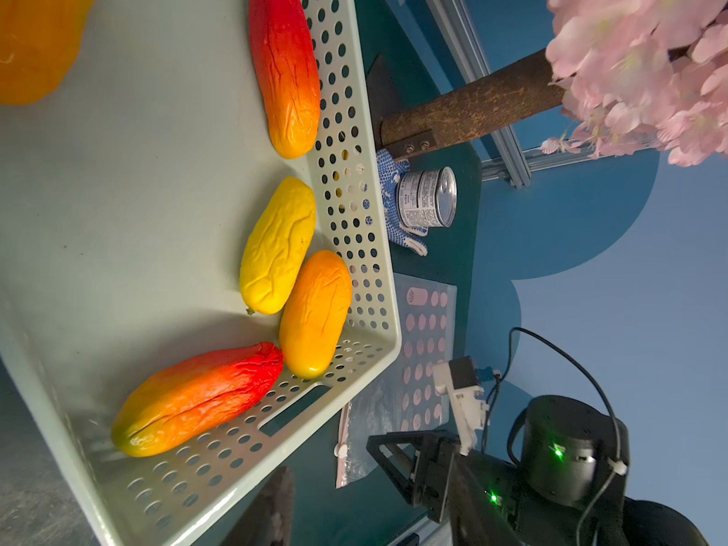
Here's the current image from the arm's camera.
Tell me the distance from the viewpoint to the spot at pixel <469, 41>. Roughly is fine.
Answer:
About 44 centimeters.
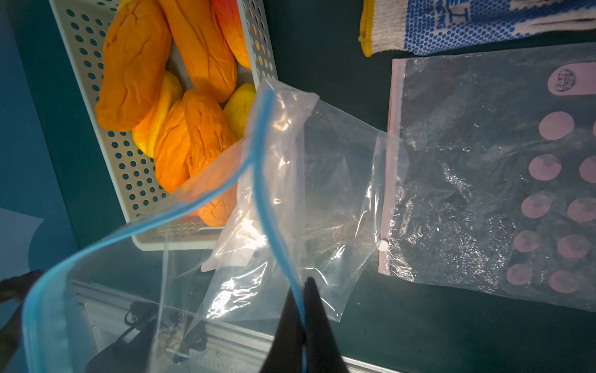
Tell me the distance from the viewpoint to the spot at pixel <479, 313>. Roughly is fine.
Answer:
About 27 centimeters.
